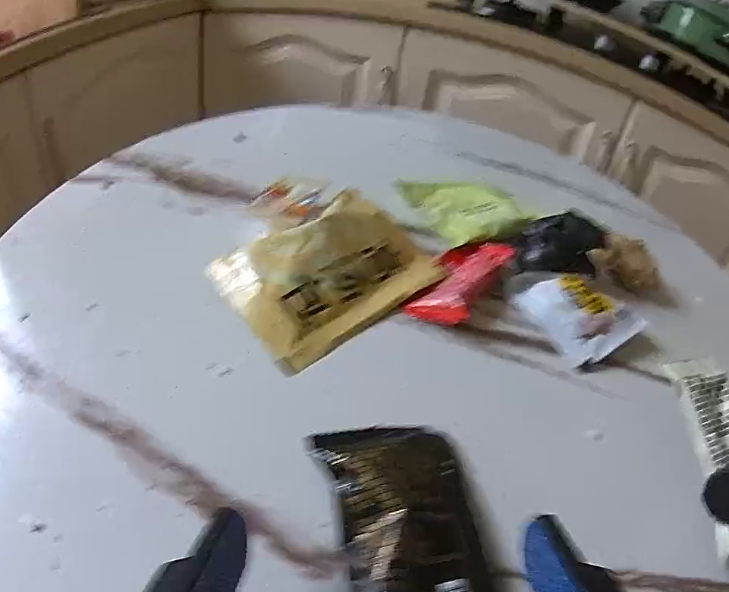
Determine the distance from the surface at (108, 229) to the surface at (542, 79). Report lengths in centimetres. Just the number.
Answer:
77.3
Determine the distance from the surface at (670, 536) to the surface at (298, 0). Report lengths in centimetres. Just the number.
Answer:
95.7
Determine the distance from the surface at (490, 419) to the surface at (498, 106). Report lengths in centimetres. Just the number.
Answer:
78.4
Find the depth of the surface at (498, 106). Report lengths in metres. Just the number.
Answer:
0.818
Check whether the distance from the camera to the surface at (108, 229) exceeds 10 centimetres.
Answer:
Yes
